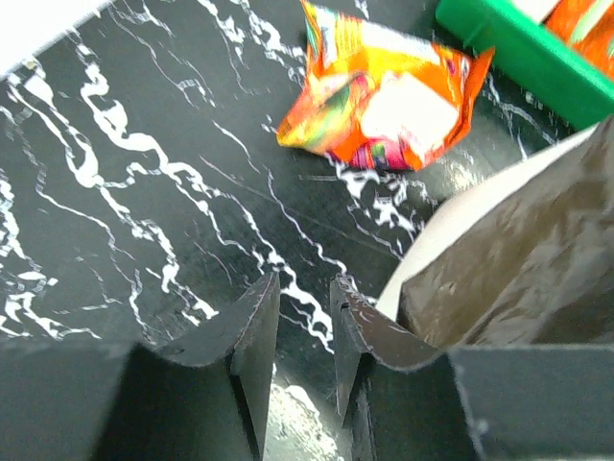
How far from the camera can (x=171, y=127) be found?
0.29m

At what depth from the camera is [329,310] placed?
0.30m

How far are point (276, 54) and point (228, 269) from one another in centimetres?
18.0

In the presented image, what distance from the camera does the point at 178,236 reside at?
290 millimetres

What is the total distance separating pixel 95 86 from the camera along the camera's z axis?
292 mm

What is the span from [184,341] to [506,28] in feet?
1.02

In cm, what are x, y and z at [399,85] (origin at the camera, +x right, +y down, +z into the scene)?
(6.4, -10.4, 26.3)

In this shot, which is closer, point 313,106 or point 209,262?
point 313,106

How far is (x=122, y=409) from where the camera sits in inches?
1.50

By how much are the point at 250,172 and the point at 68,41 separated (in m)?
0.18

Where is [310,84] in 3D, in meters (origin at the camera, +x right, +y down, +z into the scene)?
(0.001, -0.113, 0.282)

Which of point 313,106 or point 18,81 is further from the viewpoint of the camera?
point 18,81

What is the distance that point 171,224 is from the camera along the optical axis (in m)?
0.29

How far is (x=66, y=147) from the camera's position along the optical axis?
28.7 centimetres

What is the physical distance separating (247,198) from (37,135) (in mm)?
168

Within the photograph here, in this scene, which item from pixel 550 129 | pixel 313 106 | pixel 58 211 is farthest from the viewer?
pixel 550 129

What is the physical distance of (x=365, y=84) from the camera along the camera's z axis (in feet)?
0.83

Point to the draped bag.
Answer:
[538, 258]

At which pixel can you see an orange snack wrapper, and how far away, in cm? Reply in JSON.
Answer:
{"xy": [383, 97], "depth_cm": 26.8}
